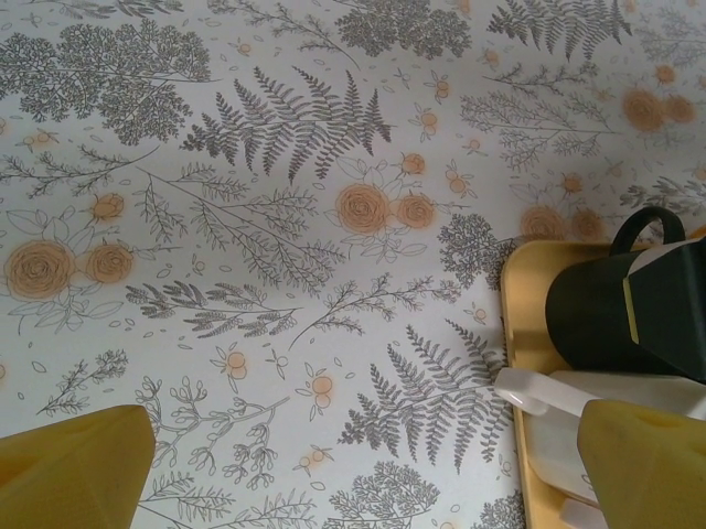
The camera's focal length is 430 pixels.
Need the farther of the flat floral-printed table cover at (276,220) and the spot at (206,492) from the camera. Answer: flat floral-printed table cover at (276,220)
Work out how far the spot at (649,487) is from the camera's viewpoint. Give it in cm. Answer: 7.2
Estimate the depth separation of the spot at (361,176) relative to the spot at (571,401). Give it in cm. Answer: 9.4
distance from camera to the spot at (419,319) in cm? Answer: 30.5
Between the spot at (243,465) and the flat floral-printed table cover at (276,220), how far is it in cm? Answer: 16.0
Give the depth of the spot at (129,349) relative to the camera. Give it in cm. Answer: 26.6
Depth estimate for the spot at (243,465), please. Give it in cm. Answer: 26.1
